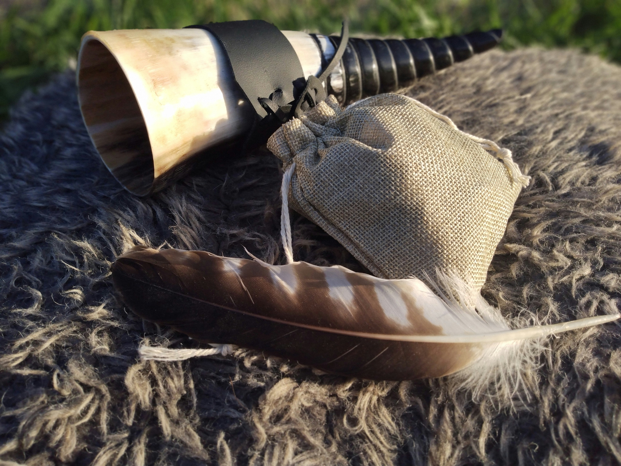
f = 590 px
Which sits further from the lens, the feather quill shaft seen at (317, 313) or the drinking horn seen at (229, 88)?
The drinking horn.
What's the as-the-crow-flies distance from the burlap drawstring bag seen at (398, 187) to the feather quill shaft seen at (317, 313)? (Unit: cm)
5.9 cm.
Looking at this photo, would you say pixel (427, 248) is nearer to the camera than pixel (332, 112)?
Yes.
